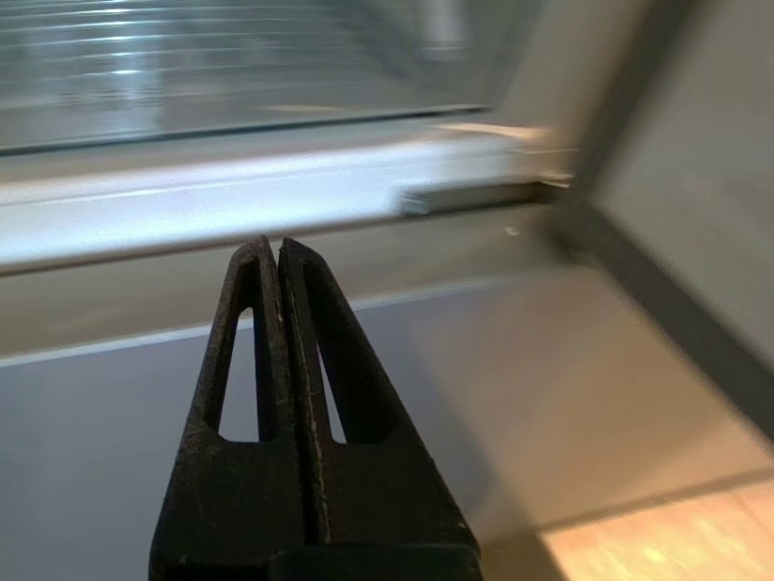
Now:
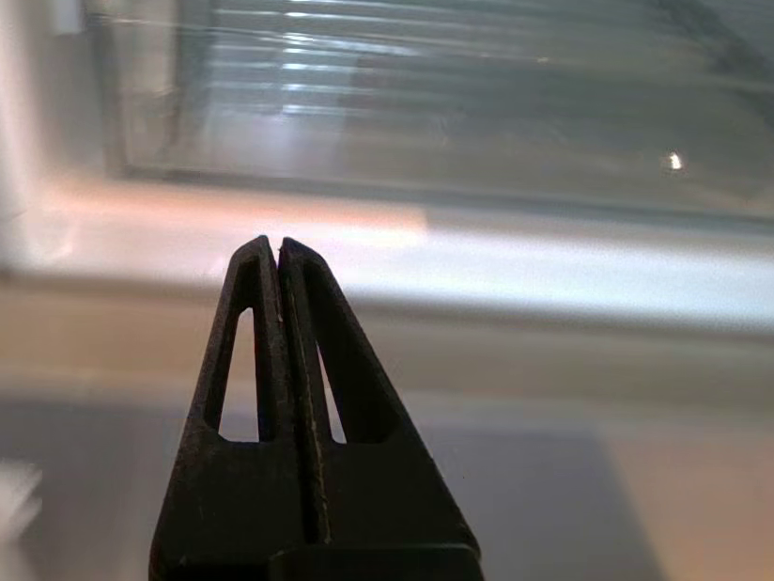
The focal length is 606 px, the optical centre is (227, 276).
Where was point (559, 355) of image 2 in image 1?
[180, 291]
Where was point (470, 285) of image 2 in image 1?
[85, 240]
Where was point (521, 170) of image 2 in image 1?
[90, 113]
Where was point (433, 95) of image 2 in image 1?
out of view
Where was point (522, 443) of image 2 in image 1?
[163, 387]
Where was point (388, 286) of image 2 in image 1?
[0, 258]
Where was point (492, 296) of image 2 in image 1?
[114, 247]
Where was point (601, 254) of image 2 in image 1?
[202, 183]
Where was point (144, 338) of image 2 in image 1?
out of view
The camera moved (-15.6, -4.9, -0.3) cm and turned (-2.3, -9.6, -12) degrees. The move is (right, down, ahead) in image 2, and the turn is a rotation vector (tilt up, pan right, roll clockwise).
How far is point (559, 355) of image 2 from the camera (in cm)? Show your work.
Same point in image 1: (180, 291)
Lens distortion: small
With the camera's turn undone = (180, 291) rotated by (2.3, 9.6, 12) degrees = (282, 267)
Disparity in x = 282 − 559 = -277 px
Pixels from centre = 282 − 227 = 55 px
Depth = (focal length × move right − pixels from centre × move ahead) / disparity = (606 × (-15.6) − 55 × (-0.3)) / (-277) = (-9453.6 − (-16.5)) / (-277) = -9437.1 / (-277) = 34.1 cm
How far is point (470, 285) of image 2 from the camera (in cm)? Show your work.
Same point in image 1: (85, 240)
Lens distortion: small
With the camera's turn undone = (85, 240) rotated by (2.3, 9.6, 12) degrees = (201, 199)
Disparity in x = 201 − 470 = -269 px
Pixels from centre = 201 − 227 = -26 px
Depth = (focal length × move right − pixels from centre × move ahead) / disparity = (606 × (-15.6) − (-26) × (-0.3)) / (-269) = (-9453.6 − 7.8) / (-269) = -9461.4 / (-269) = 35.2 cm
